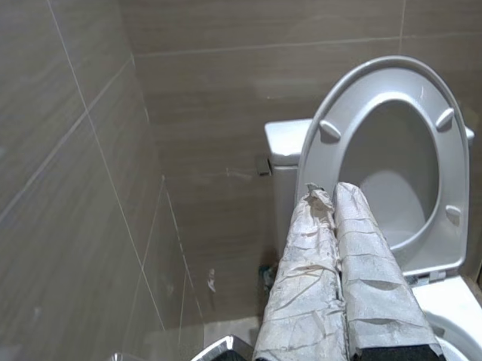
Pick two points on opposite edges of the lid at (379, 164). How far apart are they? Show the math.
Actual size ~ 34.1 cm
Endpoints: (299, 160), (468, 169)
Size in pixels = sqrt((468 - 299)**2 + (169 - 160)**2) = 169 px
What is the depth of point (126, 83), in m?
0.764
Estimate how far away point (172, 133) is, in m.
0.953
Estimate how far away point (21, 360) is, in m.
0.334
